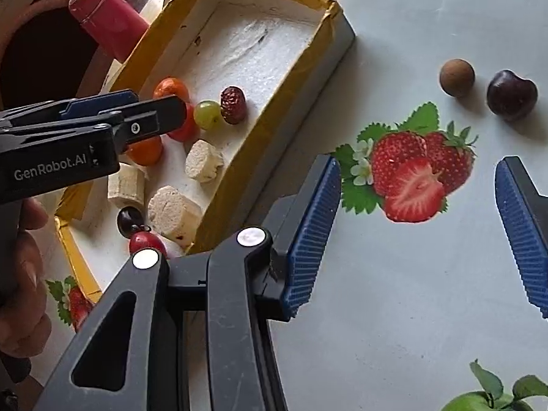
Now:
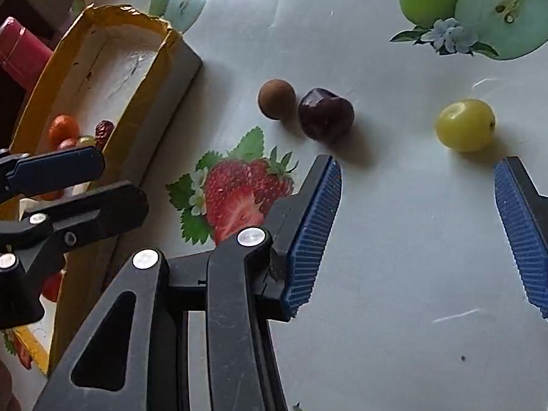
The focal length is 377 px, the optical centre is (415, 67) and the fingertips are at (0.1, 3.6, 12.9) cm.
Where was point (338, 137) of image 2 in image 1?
[524, 114]
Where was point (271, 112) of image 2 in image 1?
[452, 88]
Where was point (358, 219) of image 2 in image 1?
[540, 186]
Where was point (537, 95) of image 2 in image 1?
out of view
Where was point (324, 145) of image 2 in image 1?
[505, 122]
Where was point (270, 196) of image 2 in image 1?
[450, 166]
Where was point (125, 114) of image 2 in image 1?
[284, 80]
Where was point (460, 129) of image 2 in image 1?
out of view
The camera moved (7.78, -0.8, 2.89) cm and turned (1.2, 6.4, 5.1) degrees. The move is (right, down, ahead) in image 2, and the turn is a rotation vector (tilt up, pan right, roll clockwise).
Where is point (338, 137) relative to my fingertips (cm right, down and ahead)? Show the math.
In image 1: (524, 114)
Lens distortion: small
Without the rotation = (524, 114) rotated by (-1.2, -6.4, -5.1) degrees = (484, 113)
Disparity in x = 484 - 338 = 146 px
Pixels from centre = 484 - 415 = 69 px
Depth = (focal length * move right - pixels from centre * move ahead) / disparity = (377 * 7.78 - 69 * 2.89) / 146 = (2933.06 - 199.41) / 146 = 2733.65 / 146 = 18.7 cm
Right of the camera = (x - centre x) * depth / focal length = (338 - 415) * 18.7 / 377 = -3.8 cm
Down from the camera = (y - centre y) * depth / focal length = (137 - 67) * 18.7 / 377 = 3.5 cm
Offset = (right, down, depth) - fingertips = (-3.8, 3.5, 18.7) - (0.1, 3.6, 12.9) = (-3.9, -0.1, 5.8) cm
Would closing now pinch that exact spot? no
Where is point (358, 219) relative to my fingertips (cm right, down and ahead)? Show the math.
In image 1: (540, 186)
Lens distortion: too large to triangulate
Estimated depth ≈ 16.4 cm
Right of the camera ≈ -2.6 cm
Down from the camera ≈ 7.0 cm
Offset = (right, down, depth) - fingertips = (-2.6, 7.0, 16.4) - (0.1, 3.6, 12.9) = (-2.7, 3.4, 3.5) cm
Would closing now pinch that exact spot? no
